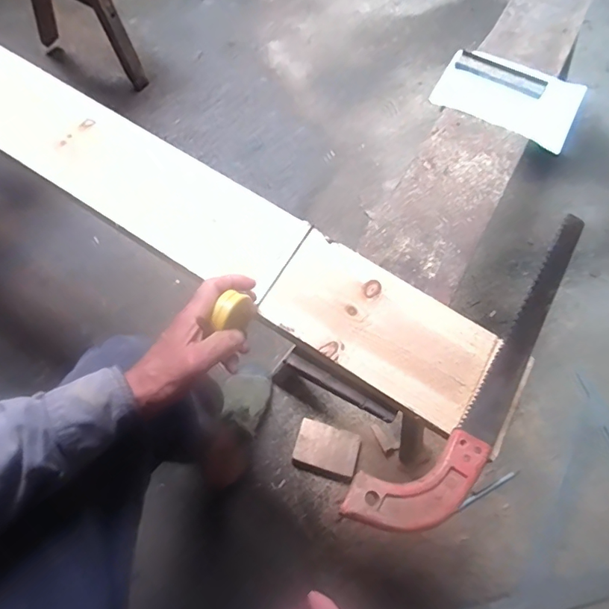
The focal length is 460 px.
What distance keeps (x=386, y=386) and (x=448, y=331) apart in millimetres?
97

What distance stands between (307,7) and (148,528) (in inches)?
65.94

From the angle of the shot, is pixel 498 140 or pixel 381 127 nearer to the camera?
pixel 498 140

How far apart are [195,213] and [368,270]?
217mm

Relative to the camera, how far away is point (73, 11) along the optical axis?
1443 mm

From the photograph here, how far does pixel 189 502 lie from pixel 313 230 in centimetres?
60.6

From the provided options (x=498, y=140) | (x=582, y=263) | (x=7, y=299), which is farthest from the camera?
(x=582, y=263)

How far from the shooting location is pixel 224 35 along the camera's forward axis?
1.54 m

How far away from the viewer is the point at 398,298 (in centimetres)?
52.8

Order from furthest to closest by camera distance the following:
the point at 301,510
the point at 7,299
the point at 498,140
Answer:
the point at 7,299 > the point at 301,510 > the point at 498,140

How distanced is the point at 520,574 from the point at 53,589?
794 millimetres

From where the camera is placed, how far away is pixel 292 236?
0.55m

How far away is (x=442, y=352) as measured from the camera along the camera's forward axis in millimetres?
503

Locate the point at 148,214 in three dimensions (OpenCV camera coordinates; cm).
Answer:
(-18.5, -10.6, 55.0)

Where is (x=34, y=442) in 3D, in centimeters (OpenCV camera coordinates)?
(-20.8, 10.6, 35.8)

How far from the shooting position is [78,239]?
109.5 centimetres

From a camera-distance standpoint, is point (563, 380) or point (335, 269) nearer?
point (335, 269)

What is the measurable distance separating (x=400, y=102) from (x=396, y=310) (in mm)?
1114

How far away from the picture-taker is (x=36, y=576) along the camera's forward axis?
0.41 m

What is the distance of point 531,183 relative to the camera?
1.27 m

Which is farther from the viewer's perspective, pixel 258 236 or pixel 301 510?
pixel 301 510

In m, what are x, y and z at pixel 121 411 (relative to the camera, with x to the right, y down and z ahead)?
(-0.152, 0.089, 0.386)

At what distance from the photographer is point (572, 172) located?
1.28 metres
